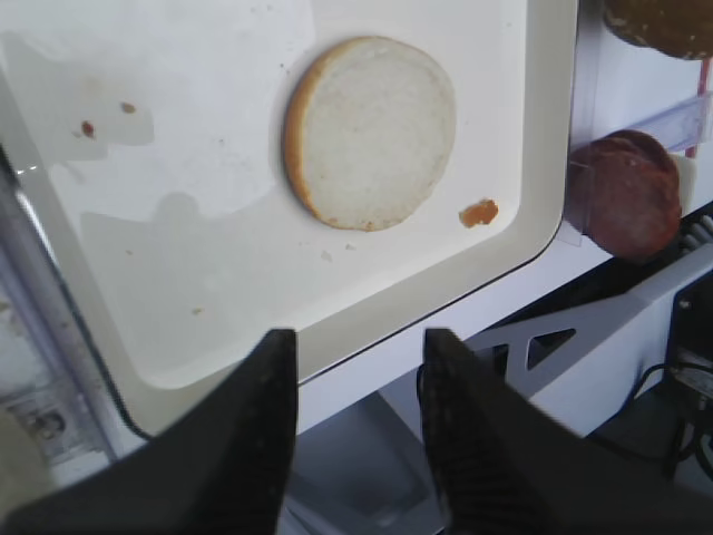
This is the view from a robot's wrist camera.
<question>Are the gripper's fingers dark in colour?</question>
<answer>Yes, they are.</answer>
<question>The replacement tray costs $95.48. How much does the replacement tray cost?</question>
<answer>$95.48</answer>
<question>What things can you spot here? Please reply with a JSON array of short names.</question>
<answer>["pale tray", "round bun-like piece", "crumbs", "dark gripper fingers", "reddish-brown round item", "brown round item", "clear plastic piece", "grey metallic-looking part"]</answer>
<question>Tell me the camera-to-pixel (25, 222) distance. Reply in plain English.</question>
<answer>18.9 centimetres.</answer>
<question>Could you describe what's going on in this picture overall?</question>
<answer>A wrist or gripper camera looks down on a pale tray holding a round, flat piece that looks like a cut bun, with some crumbs and stains around it. Dark gripper fingers reach in from the bottom edge. On the right there are round brown and reddish items beside clear plastic and some dark equipment.</answer>
